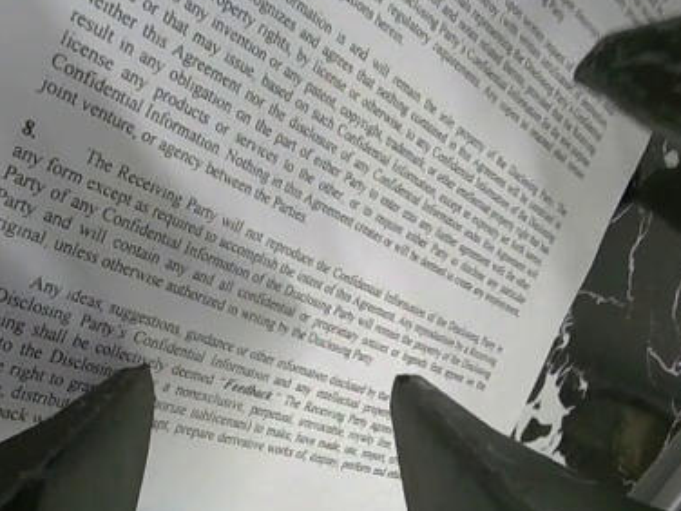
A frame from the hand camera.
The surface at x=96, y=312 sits 138 millimetres from the camera.
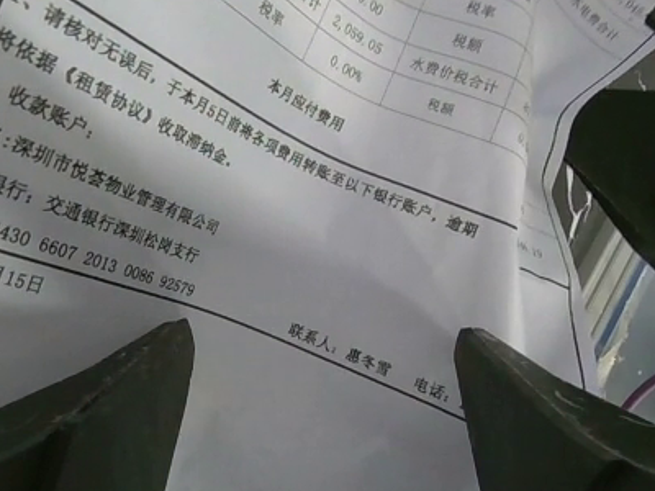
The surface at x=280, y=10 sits 150 millimetres from the camera.
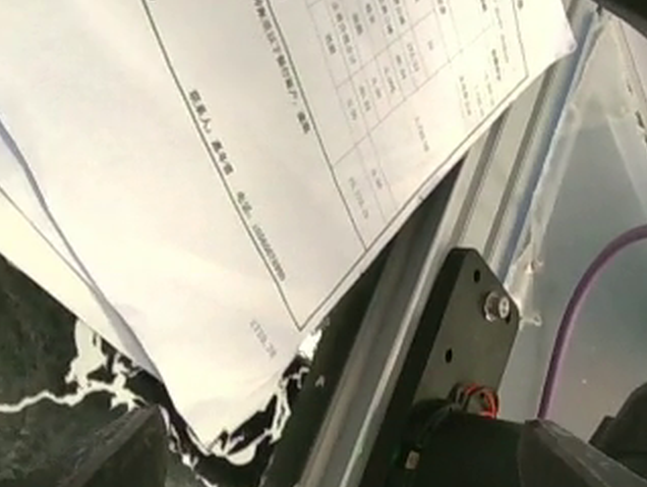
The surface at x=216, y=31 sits 242 millimetres from the camera.
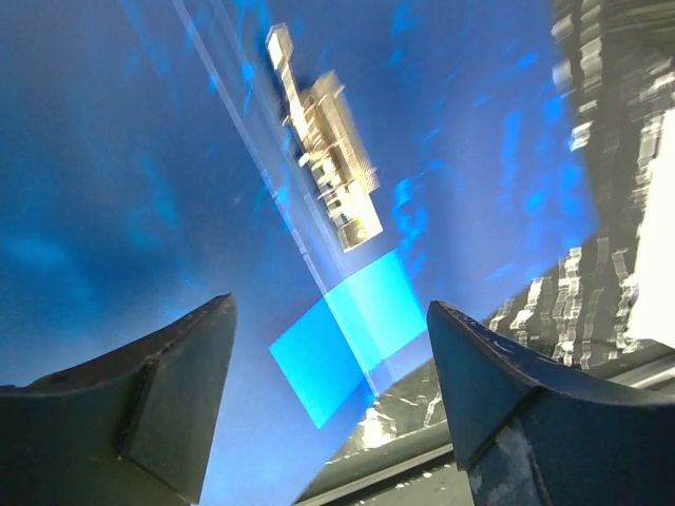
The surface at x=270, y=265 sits 249 millimetres from the camera.
